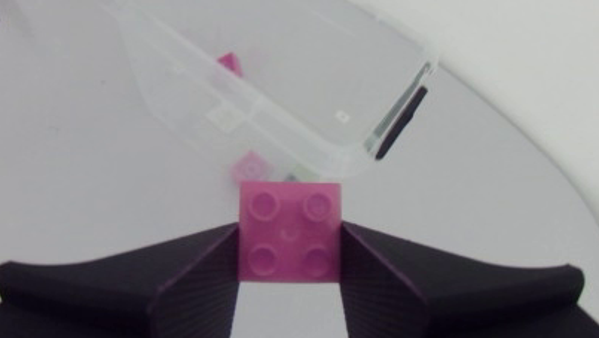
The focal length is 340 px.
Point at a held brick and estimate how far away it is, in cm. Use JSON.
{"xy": [289, 233], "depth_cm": 9.6}
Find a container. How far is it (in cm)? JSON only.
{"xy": [323, 67], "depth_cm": 37.9}
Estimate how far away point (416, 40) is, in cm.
29.5
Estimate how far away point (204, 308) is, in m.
0.064
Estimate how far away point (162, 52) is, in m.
0.226
